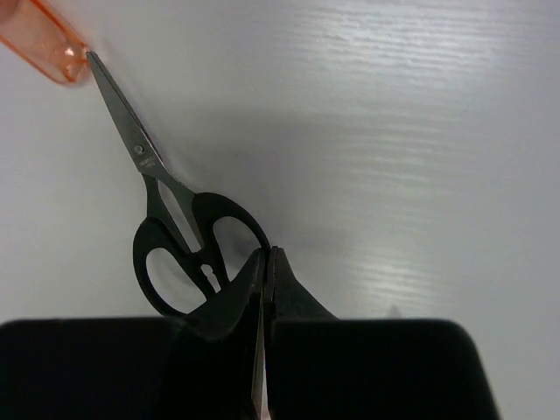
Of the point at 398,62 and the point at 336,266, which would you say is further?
the point at 336,266

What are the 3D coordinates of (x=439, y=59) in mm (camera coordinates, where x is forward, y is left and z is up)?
(137, -63, 61)

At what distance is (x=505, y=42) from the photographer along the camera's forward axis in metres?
0.134

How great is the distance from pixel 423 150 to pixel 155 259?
0.136m

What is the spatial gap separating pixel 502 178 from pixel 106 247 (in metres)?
0.188

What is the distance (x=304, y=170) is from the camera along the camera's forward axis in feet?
0.506

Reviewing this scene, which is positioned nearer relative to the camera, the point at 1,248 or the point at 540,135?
the point at 540,135

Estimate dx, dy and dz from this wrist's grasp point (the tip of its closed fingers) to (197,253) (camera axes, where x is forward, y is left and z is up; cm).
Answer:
(0.4, 3.2, 0.1)

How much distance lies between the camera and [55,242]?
173mm

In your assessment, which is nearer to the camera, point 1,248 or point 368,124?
point 368,124

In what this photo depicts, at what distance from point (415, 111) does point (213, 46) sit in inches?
3.46

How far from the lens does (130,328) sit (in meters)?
0.033

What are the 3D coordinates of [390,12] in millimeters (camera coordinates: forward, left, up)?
(133, -42, 78)

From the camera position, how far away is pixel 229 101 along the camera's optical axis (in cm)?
14.8

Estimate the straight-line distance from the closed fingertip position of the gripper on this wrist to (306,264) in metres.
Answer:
0.026

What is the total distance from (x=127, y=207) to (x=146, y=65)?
65 mm

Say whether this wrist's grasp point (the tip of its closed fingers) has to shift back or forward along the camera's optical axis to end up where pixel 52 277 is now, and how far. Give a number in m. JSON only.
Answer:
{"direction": "forward", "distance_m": 0.030}

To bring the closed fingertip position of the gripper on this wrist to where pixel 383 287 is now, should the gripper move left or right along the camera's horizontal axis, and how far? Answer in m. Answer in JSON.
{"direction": "right", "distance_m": 0.055}

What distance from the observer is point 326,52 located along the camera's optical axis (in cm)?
13.9

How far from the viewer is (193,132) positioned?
0.152 m

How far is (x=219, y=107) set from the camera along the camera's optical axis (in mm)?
148

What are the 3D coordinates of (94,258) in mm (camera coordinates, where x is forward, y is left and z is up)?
(174, 95, -23)

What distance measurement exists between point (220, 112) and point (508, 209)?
13.5cm

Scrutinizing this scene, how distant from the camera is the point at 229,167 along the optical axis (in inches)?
6.14

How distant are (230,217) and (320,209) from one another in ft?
0.138
